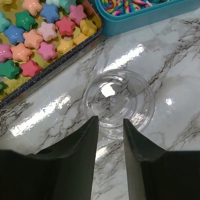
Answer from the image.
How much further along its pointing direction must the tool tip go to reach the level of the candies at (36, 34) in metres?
For the fingertips to be even with the candies at (36, 34), the arm must advance 0.116 m.
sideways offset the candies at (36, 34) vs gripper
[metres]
The side offset from the fingertips to the candies at (36, 34) works out to 0.095 m to the left.
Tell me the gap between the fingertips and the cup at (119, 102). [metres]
The gap from the gripper tips to the cup at (119, 102) is around 0.101 m.
